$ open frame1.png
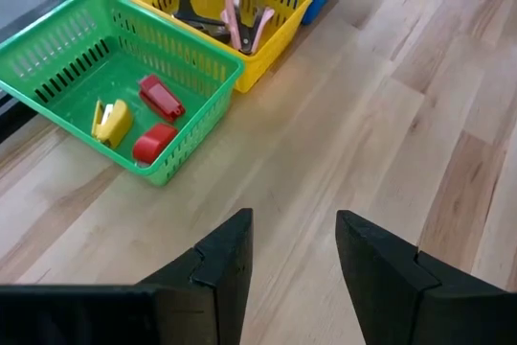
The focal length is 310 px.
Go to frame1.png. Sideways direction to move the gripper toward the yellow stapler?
left
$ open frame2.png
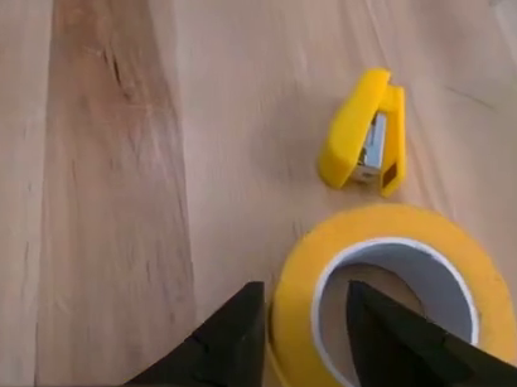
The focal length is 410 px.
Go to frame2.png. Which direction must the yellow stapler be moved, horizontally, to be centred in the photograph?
left
